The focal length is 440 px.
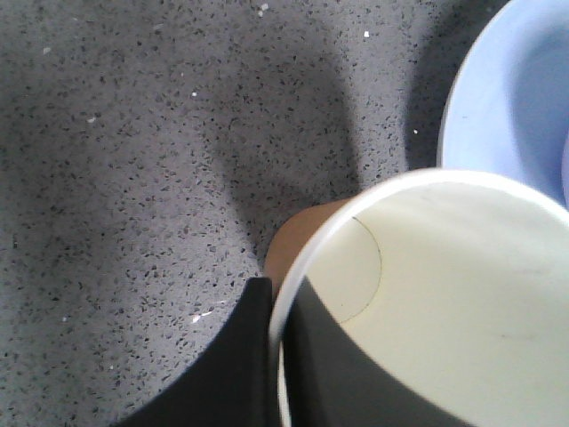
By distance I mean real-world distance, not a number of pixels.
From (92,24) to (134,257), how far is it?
0.115m

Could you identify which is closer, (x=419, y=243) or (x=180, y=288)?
(x=419, y=243)

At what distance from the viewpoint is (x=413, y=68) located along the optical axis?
0.240 meters

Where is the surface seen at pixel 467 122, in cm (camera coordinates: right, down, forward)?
(9.9, -3.7, 23.0)

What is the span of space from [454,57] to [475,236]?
0.145 metres

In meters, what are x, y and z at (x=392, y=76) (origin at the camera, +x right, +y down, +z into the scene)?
(0.063, -0.063, 0.238)

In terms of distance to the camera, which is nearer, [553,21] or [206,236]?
[206,236]

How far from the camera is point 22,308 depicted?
0.663ft

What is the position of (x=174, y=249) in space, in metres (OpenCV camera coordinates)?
(-0.050, 0.027, 0.215)

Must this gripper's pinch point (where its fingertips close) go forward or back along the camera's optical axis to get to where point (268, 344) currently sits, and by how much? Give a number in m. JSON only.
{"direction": "back", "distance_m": 0.030}

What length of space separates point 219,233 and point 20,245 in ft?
0.297

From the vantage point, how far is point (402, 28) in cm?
24.0

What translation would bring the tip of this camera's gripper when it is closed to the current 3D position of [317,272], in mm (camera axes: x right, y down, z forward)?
(20, 7, 90)

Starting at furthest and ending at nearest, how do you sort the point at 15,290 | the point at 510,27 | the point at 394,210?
the point at 510,27
the point at 15,290
the point at 394,210

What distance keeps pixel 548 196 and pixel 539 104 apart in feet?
0.169

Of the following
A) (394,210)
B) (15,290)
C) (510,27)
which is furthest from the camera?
(510,27)

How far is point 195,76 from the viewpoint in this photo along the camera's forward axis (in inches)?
8.70

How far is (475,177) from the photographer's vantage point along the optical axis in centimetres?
10.1

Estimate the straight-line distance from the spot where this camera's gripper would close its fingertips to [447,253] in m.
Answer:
0.068

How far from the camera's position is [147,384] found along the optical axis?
0.210 metres

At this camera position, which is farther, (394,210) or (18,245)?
(18,245)

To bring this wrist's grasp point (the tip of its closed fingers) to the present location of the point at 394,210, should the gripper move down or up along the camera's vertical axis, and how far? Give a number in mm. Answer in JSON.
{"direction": "up", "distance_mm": 24}

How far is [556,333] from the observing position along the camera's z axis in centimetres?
12.1

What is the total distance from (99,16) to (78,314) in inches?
5.63

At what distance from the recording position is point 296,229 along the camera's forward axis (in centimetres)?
18.9

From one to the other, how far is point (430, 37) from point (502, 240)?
6.02 inches

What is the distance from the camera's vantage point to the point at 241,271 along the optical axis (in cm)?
22.0
